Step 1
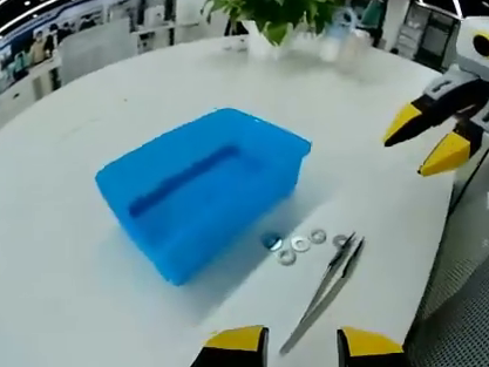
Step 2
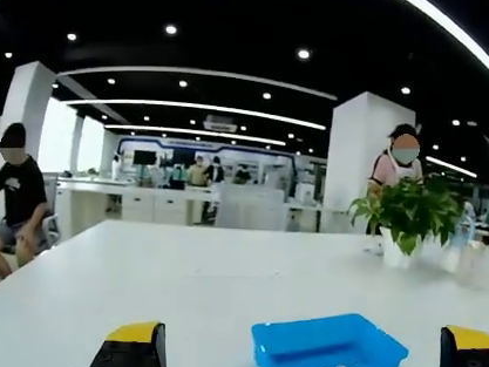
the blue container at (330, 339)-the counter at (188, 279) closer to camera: the blue container
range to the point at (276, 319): 38.5 cm
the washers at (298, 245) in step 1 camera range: 20.1 cm
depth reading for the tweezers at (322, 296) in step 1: 16.5 cm
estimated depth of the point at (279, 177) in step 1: 21.1 cm
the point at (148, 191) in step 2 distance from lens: 260.6 cm
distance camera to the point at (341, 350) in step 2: 27.6 cm
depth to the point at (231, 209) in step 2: 175.0 cm
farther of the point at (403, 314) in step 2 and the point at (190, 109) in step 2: the point at (190, 109) in step 2
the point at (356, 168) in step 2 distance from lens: 296.1 cm
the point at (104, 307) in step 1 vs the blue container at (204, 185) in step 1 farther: the blue container at (204, 185) in step 1
